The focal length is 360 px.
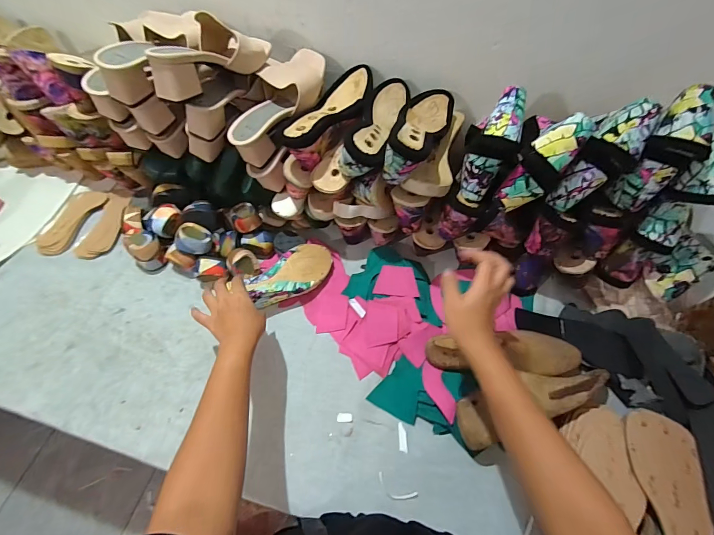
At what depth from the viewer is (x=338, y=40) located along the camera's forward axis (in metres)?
0.609

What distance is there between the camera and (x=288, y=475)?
1.695ft

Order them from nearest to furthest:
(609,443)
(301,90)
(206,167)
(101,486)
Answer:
(609,443)
(301,90)
(206,167)
(101,486)

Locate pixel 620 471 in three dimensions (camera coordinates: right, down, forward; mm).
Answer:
(343, 266, 465)

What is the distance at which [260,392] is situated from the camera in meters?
0.582

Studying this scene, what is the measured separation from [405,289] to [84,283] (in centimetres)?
61.2

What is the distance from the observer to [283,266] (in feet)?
2.057

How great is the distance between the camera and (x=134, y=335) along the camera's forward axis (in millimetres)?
632

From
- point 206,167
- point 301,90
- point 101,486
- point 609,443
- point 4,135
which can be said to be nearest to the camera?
point 609,443

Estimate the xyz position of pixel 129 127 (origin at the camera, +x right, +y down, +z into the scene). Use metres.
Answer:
(-0.386, -0.238, 0.606)

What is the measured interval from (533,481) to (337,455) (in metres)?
0.284

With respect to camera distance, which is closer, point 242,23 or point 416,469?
point 416,469

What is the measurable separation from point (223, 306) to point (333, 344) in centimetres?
20.2

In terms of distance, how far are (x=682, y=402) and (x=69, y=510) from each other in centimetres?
160.0

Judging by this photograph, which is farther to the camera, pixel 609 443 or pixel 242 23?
pixel 242 23

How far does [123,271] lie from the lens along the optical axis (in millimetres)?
698

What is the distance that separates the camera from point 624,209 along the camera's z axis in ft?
1.666

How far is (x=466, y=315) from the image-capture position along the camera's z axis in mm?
422

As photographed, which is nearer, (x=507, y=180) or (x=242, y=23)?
(x=507, y=180)

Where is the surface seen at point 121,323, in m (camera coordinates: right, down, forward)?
(-0.422, 0.101, 0.641)

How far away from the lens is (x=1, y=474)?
114.8cm

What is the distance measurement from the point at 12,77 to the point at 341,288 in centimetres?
68.2

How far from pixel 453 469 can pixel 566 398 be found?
191mm
